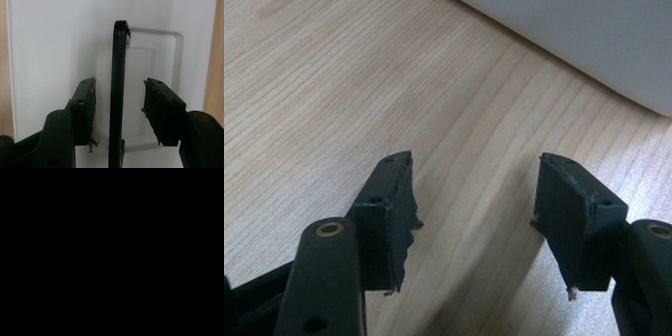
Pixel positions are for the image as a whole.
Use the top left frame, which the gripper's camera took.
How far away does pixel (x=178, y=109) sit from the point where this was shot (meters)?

0.076 meters

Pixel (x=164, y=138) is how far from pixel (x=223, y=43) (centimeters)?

34.8 centimeters

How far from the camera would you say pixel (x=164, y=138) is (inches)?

3.2 inches

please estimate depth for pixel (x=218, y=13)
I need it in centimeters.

31.7 centimeters

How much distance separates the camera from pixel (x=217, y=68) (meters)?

0.341 meters

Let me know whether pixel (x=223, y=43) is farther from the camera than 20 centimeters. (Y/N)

Y

